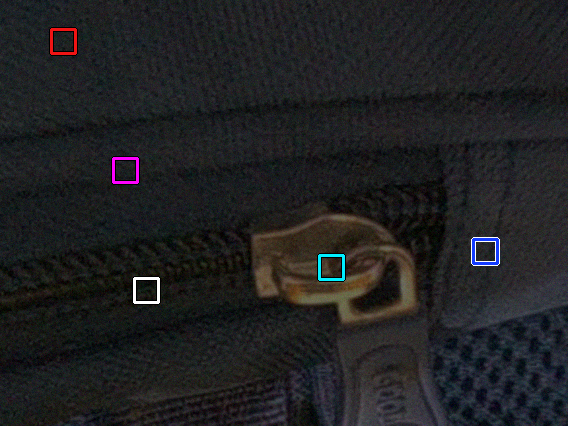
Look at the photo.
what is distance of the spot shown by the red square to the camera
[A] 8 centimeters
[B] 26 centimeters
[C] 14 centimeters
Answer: A
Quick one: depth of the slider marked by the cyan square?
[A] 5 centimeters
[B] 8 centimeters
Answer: B
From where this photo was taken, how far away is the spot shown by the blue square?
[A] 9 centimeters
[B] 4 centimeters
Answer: A
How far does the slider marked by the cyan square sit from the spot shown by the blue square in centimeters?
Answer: 2 centimeters
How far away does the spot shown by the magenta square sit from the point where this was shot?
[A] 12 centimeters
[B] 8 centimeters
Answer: B
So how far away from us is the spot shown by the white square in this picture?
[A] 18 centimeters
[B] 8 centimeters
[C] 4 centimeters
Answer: B
